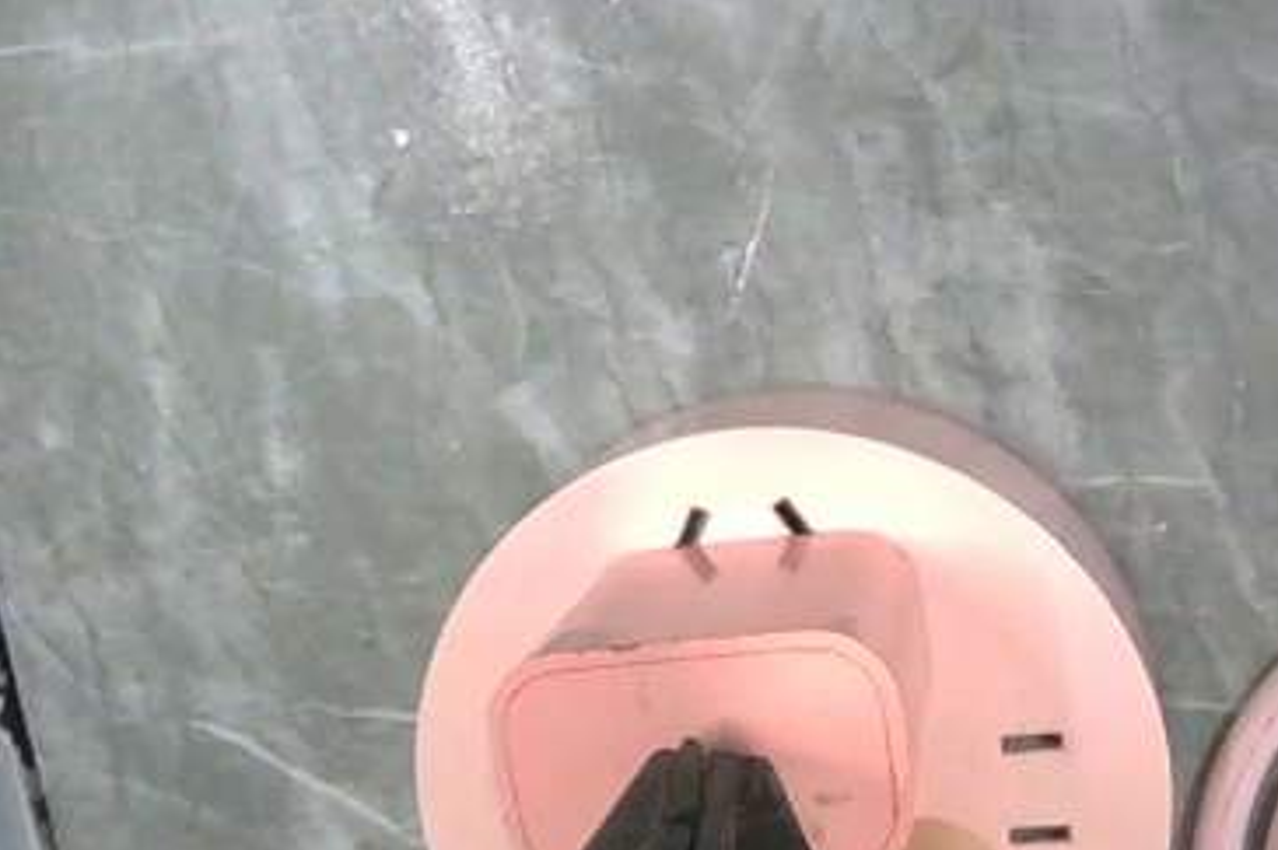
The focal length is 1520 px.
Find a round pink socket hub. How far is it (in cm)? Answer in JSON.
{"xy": [814, 589], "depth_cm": 16.4}
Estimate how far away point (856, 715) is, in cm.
15.0
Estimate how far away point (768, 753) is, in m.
0.152
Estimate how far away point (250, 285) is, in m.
0.221
